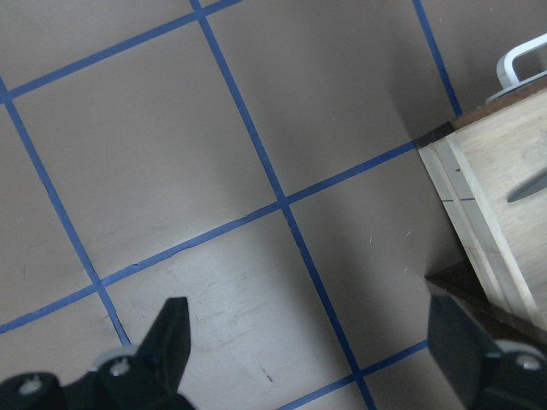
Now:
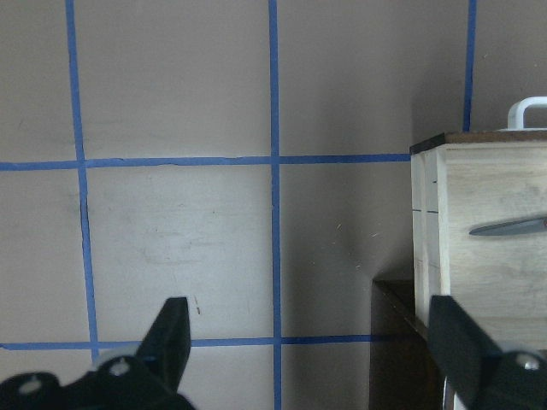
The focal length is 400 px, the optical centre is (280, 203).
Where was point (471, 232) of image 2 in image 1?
[509, 200]
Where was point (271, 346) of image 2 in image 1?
[354, 383]
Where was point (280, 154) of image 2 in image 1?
[286, 194]
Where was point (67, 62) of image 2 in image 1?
[45, 194]
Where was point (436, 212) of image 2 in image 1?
[472, 198]
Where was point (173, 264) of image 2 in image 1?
[227, 343]
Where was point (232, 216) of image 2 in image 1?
[264, 274]
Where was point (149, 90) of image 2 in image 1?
[135, 187]
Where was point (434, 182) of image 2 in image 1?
[457, 170]
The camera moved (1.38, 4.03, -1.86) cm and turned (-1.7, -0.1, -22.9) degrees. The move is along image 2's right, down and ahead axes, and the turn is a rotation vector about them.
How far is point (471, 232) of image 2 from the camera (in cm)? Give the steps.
Same point in image 1: (509, 200)
Lens distortion: small
Without the rotation = (509, 200) rotated by (1.7, 0.1, 22.9) degrees = (495, 278)
Shift in y = 278 − 232 = 46 px
Pixels from centre = 278 − 203 = 75 px
Depth = (focal length × move down − pixels from centre × move ahead) ÷ shift = (400 × 4.03 − 75 × (-1.86)) ÷ 46 = (1612 − (-139.5)) ÷ 46 = 1751.5 ÷ 46 = 38.1 cm
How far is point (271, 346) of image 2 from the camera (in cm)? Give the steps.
Same point in image 1: (354, 383)
Lens distortion: small
Without the rotation = (354, 383) rotated by (1.7, 0.1, 22.9) degrees = (281, 384)
Shift in y = 384 − 346 = 38 px
Pixels from centre = 384 − 203 = 181 px
Depth = (focal length × move down − pixels from centre × move ahead) ÷ shift = (400 × 4.03 − 181 × (-1.86)) ÷ 38 = (1612 − (-336.66)) ÷ 38 = 1948.66 ÷ 38 = 51.3 cm
